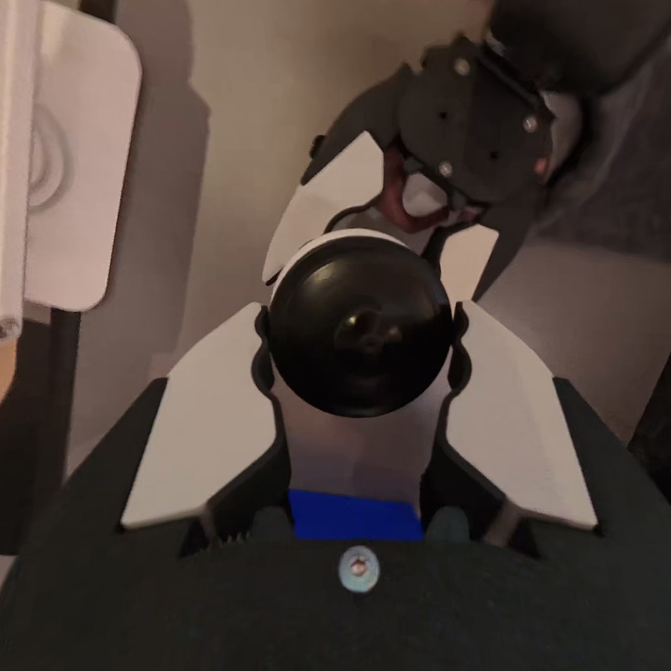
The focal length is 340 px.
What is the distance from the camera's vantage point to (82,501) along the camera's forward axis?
0.066 meters

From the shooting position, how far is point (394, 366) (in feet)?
0.377

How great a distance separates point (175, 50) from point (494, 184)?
11.00 inches

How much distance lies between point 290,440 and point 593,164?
34.0cm

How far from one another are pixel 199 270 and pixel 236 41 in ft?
0.607

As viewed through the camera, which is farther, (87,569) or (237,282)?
(237,282)

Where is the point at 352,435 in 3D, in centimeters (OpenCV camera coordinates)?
(2.0, 10.2, 35.9)

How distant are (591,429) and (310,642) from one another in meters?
0.067

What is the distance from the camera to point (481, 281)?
17.5 cm

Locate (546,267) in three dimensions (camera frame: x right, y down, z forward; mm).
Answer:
(206, -68, 315)

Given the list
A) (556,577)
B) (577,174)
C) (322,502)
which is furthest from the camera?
(322,502)

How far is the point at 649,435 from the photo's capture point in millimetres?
381

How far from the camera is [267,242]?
313 millimetres

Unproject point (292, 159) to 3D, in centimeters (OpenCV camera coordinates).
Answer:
(-3.5, -15.2, 29.6)

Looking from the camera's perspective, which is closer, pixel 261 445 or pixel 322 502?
pixel 261 445

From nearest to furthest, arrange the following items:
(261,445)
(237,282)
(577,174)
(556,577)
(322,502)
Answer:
1. (556,577)
2. (261,445)
3. (577,174)
4. (237,282)
5. (322,502)

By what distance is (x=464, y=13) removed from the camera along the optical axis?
0.267 m

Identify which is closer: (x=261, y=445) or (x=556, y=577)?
(x=556, y=577)

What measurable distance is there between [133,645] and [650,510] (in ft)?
0.264

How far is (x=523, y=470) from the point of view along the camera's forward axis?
0.064m

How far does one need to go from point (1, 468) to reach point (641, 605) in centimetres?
49.4

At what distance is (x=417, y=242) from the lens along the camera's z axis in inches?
12.22

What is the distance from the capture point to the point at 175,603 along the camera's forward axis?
0.048 metres
